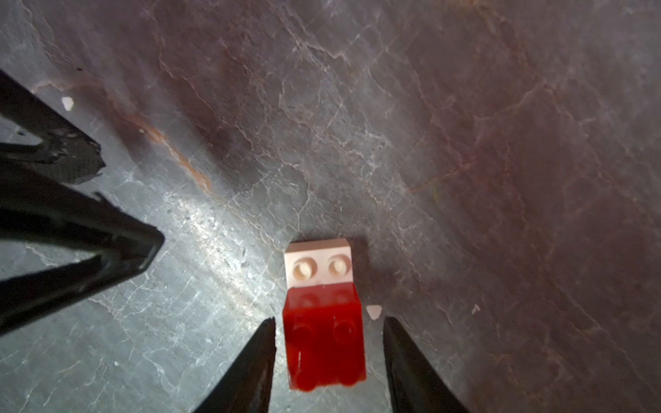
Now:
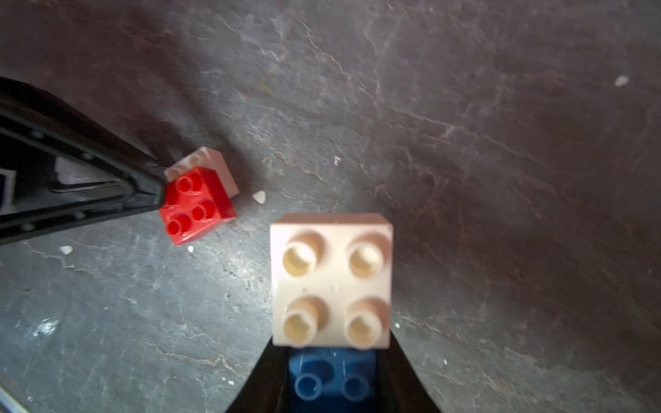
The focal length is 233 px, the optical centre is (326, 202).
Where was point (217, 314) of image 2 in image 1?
out of view
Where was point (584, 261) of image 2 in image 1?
out of view
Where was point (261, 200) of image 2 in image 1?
[374, 316]
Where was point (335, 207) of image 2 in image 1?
[452, 357]
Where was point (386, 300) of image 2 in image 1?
moved
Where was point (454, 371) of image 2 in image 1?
out of view
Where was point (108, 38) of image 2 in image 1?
[257, 17]
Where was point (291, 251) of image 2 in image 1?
moved
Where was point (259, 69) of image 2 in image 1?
[436, 166]
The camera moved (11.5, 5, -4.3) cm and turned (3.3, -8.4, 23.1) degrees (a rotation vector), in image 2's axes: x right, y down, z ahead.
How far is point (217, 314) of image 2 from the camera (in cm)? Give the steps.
Match in image 1: out of view, so can't triangulate
Depth by eye ≈ 17.0 cm
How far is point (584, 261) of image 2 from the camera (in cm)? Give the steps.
Match in image 1: out of view, so can't triangulate
Depth by eye ≈ 14.8 cm
